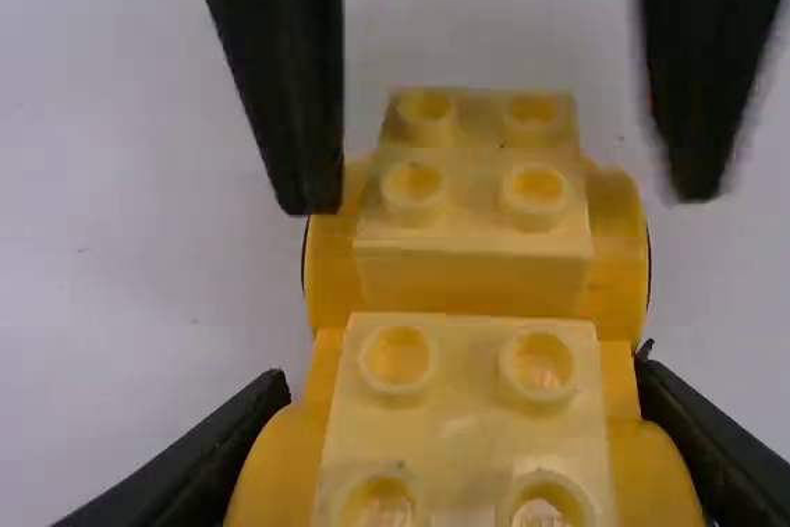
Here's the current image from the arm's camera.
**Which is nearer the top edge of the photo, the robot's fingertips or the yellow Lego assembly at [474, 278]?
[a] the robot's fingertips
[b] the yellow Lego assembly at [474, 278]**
[b]

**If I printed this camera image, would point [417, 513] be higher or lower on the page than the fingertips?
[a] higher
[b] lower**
[b]

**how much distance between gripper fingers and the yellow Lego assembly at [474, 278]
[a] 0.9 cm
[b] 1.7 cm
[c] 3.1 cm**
[c]

